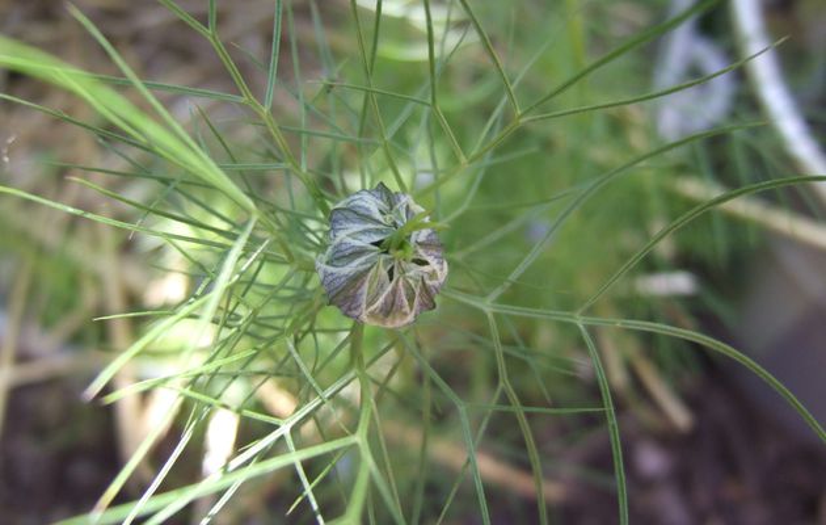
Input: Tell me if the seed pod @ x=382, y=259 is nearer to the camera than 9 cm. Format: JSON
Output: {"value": false}
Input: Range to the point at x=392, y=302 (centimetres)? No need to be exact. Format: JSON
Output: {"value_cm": 13}
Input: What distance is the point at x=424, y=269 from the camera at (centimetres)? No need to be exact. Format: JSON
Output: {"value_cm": 13}
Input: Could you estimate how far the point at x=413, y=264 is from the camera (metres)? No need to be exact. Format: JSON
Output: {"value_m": 0.13}
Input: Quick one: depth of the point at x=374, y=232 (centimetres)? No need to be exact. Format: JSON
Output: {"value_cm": 13}
